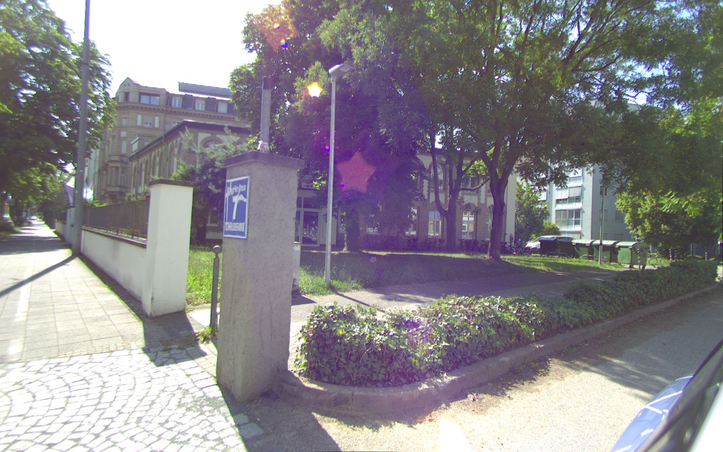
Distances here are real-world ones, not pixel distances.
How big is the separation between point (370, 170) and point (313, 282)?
6393 millimetres

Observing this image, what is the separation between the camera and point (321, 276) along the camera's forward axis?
28.7 feet

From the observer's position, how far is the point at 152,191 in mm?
5666

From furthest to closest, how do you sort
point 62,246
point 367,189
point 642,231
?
point 642,231, point 62,246, point 367,189

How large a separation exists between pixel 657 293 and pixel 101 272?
1342cm

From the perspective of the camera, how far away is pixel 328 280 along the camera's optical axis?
319 inches

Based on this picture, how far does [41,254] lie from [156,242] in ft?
43.1

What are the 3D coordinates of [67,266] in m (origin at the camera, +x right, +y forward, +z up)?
(-8.36, 10.80, -1.26)

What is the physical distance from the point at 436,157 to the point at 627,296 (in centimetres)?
2302

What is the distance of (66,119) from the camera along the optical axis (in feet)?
77.1

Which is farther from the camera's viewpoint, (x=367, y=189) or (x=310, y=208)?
(x=310, y=208)

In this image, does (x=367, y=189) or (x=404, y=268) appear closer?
(x=404, y=268)

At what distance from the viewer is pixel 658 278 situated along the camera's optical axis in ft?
27.4

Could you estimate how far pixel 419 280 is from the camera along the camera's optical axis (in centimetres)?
971

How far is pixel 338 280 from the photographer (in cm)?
836

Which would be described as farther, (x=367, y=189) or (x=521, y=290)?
(x=367, y=189)

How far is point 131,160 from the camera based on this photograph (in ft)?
131

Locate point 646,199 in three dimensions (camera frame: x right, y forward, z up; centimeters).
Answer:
(2902, 3738, 218)

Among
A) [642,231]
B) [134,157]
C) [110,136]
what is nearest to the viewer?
[642,231]

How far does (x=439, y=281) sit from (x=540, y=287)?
8.31 feet

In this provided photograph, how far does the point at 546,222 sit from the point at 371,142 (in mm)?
47538

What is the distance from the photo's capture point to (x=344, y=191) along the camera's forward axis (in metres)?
14.2

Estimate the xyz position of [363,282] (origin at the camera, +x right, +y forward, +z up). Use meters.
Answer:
(0.17, 8.71, -1.37)
